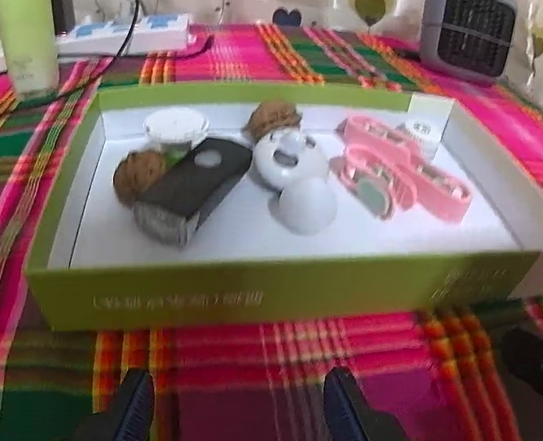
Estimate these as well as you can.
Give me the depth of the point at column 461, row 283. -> Approximately 150 mm.
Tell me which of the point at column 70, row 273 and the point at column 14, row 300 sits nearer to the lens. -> The point at column 70, row 273.
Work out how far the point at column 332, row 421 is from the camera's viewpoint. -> Approximately 100 mm.
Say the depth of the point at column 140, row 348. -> Approximately 133 mm.
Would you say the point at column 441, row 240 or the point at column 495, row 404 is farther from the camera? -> The point at column 441, row 240.
